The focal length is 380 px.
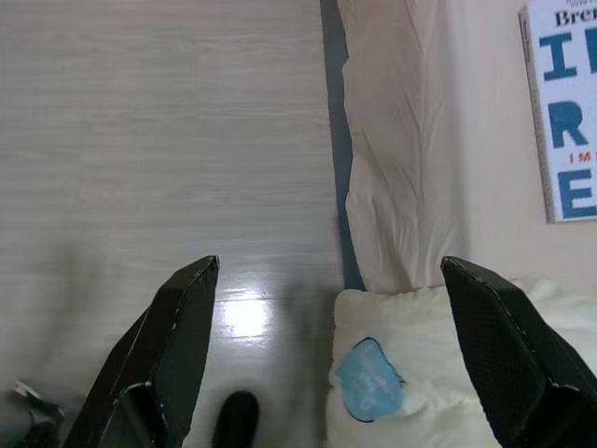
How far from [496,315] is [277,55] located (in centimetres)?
85.0

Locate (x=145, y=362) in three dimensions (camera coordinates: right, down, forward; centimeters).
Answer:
(-2.8, 2.6, 6.9)

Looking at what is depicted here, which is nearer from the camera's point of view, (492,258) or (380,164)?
(492,258)

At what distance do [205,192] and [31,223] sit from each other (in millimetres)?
374

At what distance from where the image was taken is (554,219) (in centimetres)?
28.6

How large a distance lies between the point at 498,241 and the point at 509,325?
234mm

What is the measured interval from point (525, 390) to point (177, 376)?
0.068 m

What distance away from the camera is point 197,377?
0.089 m

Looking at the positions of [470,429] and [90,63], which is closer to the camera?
[470,429]

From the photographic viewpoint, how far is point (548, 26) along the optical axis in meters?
0.303

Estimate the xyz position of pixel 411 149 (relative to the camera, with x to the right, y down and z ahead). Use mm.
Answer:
(105, -66, 359)

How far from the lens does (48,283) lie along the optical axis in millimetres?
763

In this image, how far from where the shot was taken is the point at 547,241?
284 millimetres

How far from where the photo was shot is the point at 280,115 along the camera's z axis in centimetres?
80.7

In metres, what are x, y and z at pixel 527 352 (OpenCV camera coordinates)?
(0.043, 0.025, 0.072)

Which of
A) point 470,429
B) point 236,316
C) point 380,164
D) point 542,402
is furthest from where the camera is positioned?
point 236,316

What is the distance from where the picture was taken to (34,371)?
716 millimetres

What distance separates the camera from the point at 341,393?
347 mm

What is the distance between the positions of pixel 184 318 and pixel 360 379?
11.14 inches

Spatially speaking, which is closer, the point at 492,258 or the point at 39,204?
the point at 492,258

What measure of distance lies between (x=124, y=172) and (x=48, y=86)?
26.2 centimetres

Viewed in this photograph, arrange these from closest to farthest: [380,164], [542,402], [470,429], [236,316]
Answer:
[542,402] < [470,429] < [380,164] < [236,316]

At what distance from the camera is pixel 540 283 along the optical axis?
11.00 inches
